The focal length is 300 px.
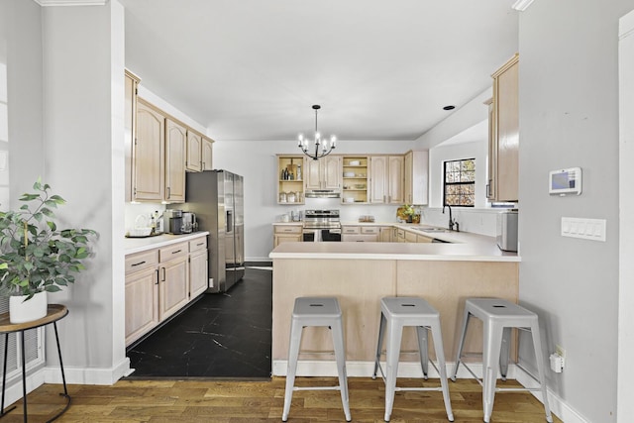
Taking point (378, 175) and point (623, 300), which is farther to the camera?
point (378, 175)

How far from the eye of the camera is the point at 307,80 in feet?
10.8

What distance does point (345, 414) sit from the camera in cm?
172

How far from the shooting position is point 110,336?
2.06 meters

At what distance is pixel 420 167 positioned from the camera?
5449mm

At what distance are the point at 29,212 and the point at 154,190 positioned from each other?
1489 millimetres

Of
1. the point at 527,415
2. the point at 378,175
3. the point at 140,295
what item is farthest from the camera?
the point at 378,175

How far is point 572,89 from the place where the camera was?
1660 mm

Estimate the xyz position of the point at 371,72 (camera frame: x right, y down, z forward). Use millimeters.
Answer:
(577, -1456, 3113)

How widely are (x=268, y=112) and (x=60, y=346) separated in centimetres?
352

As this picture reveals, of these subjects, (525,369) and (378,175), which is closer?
(525,369)

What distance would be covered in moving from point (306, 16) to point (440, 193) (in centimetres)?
398

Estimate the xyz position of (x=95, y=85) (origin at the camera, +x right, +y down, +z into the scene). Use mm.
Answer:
(-1537, -873, 2059)

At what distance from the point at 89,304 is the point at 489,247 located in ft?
10.3

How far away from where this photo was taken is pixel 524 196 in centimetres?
206

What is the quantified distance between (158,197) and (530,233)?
360 centimetres

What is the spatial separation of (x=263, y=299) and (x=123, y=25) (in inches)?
124

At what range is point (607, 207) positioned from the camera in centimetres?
144

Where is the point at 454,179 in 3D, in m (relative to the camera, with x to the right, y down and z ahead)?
(2.34, -0.54, 5.05)

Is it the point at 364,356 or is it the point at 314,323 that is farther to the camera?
the point at 364,356

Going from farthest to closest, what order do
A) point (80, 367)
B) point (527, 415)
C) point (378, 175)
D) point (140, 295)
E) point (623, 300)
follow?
1. point (378, 175)
2. point (140, 295)
3. point (80, 367)
4. point (527, 415)
5. point (623, 300)

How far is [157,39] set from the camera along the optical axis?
2518 mm

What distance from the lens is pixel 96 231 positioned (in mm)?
2053
